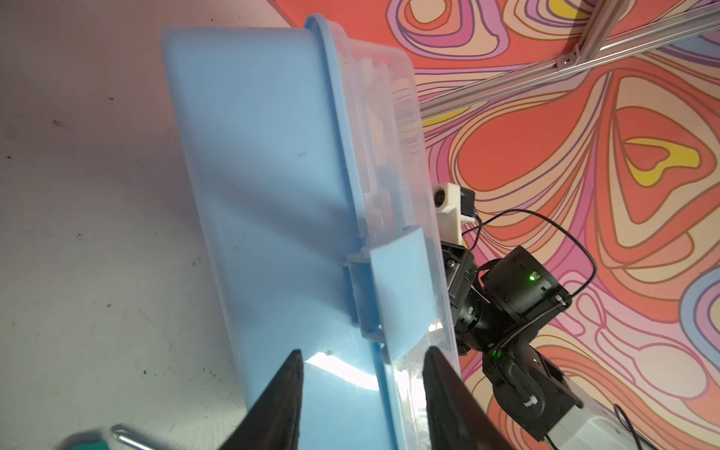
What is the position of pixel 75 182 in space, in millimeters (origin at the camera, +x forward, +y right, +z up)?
(145, -165, 21)

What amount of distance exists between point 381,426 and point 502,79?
27.24 inches

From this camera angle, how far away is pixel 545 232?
0.552 meters

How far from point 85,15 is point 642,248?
0.800 meters

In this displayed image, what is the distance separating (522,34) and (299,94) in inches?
22.68

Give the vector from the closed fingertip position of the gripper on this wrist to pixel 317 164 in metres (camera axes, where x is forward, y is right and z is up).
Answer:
(0.026, -0.021, 0.076)

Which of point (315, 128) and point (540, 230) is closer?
point (315, 128)

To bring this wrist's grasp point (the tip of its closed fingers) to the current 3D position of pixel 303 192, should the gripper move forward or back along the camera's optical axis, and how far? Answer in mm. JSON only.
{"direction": "forward", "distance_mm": 25}

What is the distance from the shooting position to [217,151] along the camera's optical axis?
0.341 ft

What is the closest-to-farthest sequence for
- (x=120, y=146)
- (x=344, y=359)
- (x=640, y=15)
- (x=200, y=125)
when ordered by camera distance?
(x=200, y=125)
(x=344, y=359)
(x=120, y=146)
(x=640, y=15)

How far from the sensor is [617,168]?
50.7 centimetres

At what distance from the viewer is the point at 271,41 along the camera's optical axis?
4.22 inches

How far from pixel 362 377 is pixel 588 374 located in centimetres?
62.1

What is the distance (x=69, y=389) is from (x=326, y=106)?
0.194 meters

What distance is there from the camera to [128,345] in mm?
157

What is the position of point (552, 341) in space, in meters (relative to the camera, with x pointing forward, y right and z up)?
(0.533, 0.402, -0.239)

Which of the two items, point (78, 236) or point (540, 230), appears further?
point (540, 230)

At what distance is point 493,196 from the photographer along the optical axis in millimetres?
603

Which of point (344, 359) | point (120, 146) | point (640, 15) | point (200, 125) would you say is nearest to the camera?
point (200, 125)

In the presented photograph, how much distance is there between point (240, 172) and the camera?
108mm

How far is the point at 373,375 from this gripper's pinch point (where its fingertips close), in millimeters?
51

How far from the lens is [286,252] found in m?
0.121

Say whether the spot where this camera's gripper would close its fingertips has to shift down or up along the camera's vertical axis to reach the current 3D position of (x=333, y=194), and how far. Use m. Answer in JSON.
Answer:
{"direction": "up", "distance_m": 0.063}

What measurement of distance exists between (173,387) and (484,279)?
29.9 cm

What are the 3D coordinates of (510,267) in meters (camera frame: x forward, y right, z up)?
(0.275, 0.162, -0.048)

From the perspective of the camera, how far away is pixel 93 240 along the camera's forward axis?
14.8 centimetres

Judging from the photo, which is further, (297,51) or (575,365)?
(575,365)
